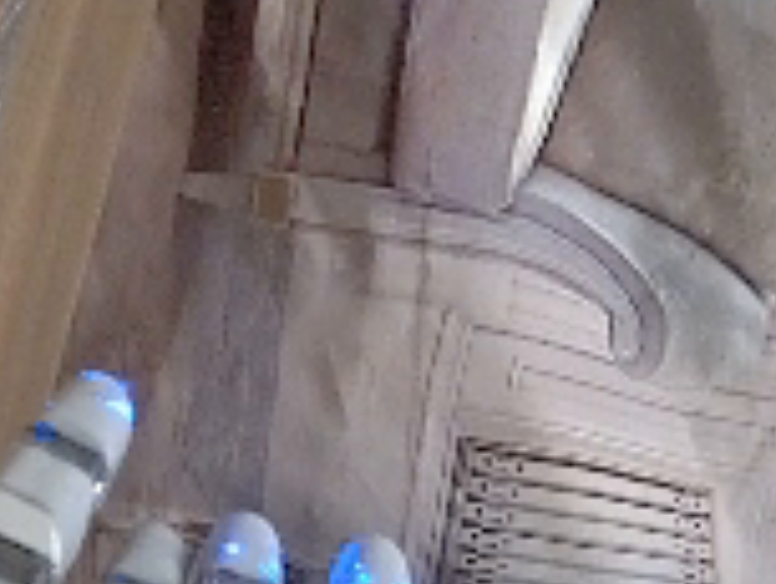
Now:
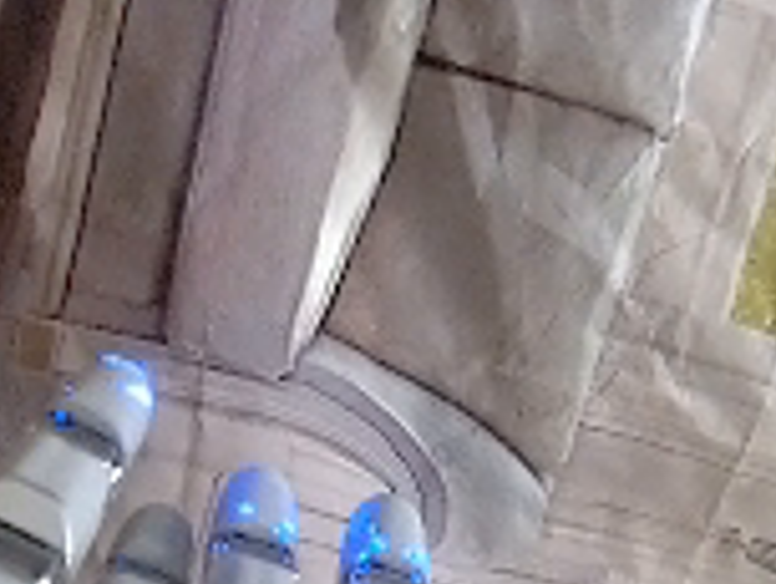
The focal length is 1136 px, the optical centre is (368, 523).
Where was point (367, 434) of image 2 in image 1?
[585, 261]
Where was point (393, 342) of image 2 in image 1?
[610, 168]
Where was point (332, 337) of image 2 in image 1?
[548, 166]
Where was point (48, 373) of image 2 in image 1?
[284, 223]
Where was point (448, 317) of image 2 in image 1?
[667, 137]
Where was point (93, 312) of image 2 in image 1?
[324, 161]
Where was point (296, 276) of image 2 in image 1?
[514, 108]
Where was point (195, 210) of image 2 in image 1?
[413, 52]
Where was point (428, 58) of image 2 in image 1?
out of view
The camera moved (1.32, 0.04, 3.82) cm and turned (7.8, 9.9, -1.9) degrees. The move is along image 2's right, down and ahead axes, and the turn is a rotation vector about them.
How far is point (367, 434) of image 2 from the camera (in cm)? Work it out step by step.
In image 1: (585, 261)
Lens distortion: small, but non-square pixels can throw off triangulation
Estimated depth ~ 63.9 cm
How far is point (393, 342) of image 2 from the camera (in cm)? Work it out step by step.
In image 1: (610, 168)
Lens distortion: small, but non-square pixels can throw off triangulation
Estimated depth ~ 64.8 cm
